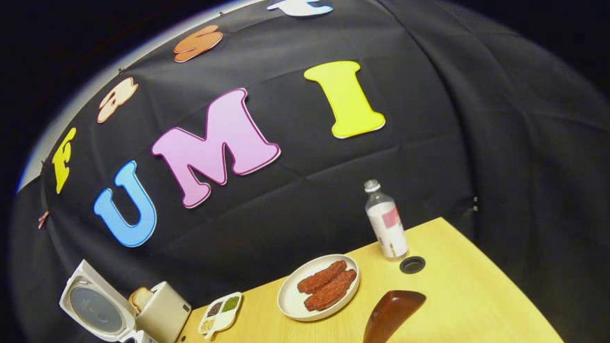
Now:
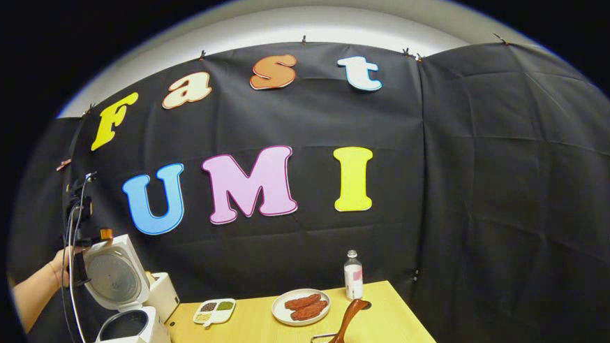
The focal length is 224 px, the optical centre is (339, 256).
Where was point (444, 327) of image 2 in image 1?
[527, 273]
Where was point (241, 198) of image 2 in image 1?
[207, 166]
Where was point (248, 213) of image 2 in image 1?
[222, 180]
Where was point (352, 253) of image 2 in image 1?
[371, 186]
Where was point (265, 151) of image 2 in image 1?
[214, 104]
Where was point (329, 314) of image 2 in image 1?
[360, 291]
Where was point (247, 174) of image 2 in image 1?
[202, 137]
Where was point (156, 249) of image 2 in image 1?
[151, 258]
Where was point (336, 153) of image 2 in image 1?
[308, 74]
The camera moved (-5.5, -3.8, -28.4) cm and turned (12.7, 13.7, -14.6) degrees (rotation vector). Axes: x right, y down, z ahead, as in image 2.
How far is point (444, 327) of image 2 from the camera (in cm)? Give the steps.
Match in image 1: (527, 273)
Lens distortion: too large to triangulate
Estimated depth ≈ 94.0 cm
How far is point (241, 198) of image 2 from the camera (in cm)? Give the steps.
Match in image 1: (207, 166)
Lens distortion: too large to triangulate
Estimated depth ≈ 77.0 cm
